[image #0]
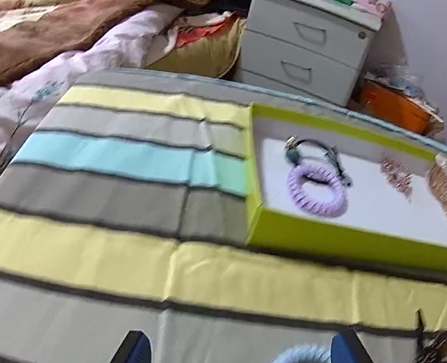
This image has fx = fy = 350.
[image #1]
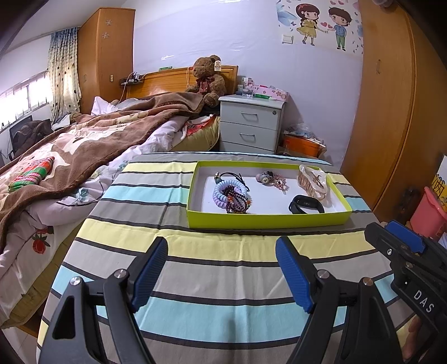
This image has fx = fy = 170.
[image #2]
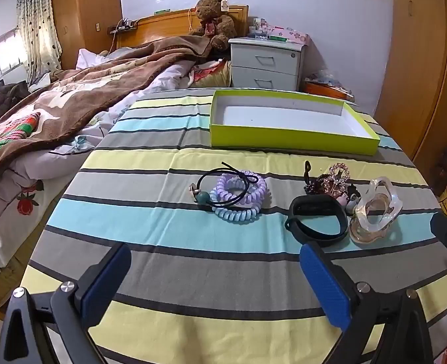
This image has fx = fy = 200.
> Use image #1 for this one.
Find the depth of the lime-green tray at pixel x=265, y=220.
Roughly 9.2 inches from the viewpoint.
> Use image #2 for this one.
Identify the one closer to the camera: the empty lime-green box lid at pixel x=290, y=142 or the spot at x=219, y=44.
I'd say the empty lime-green box lid at pixel x=290, y=142.
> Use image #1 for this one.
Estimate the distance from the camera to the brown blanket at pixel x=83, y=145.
That's 23.3 inches.
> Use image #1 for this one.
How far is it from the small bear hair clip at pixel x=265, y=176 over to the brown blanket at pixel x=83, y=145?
It comes to 31.4 inches.
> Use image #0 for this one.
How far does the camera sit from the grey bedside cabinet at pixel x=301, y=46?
Looks like 39.4 inches.
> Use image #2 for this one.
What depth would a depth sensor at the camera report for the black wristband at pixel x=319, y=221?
I'd say 7.5 inches.
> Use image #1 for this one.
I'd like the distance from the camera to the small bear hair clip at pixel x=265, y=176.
I'd say 13.0 inches.
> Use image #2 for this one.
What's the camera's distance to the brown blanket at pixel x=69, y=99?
It's roughly 24.4 inches from the lens.
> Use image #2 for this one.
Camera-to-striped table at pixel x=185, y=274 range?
6.0 inches.
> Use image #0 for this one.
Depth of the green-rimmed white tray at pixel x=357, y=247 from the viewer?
I'd estimate 8.9 inches.
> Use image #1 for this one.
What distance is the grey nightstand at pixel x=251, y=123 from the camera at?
The grey nightstand at pixel x=251, y=123 sits about 39.5 inches away.
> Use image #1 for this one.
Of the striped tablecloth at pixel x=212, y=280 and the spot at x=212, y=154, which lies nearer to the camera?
The striped tablecloth at pixel x=212, y=280 is the nearer one.
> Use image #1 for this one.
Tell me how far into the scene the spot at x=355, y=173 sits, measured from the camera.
The spot at x=355, y=173 sits about 36.4 inches away.
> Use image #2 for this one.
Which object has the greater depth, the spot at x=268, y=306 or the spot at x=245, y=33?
That would be the spot at x=245, y=33.
